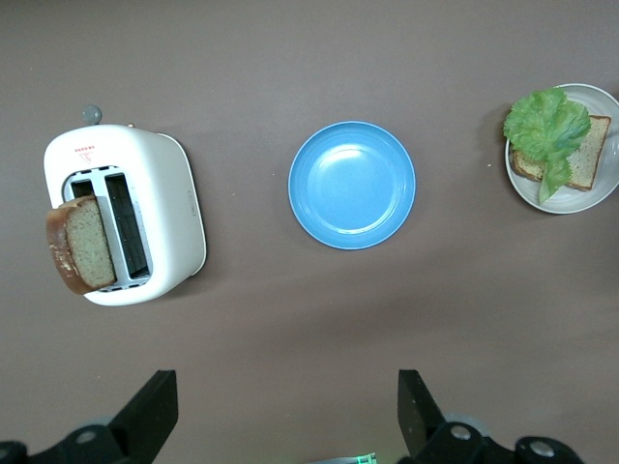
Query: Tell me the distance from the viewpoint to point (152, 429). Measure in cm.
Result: 12.7 cm
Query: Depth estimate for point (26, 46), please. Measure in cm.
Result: 57.4 cm
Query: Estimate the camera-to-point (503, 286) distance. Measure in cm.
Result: 63.5 cm
